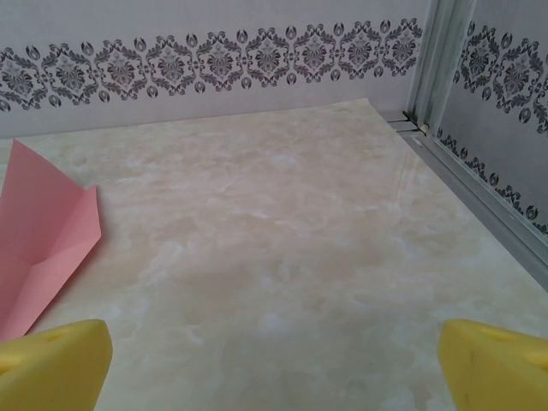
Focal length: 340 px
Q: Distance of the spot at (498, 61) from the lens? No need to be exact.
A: 14 inches
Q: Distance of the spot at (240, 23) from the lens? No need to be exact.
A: 16 inches
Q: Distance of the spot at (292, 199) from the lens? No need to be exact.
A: 12 inches
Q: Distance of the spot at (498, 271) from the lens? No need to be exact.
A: 10 inches
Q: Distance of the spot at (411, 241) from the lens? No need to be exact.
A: 11 inches
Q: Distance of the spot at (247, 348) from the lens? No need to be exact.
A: 8 inches
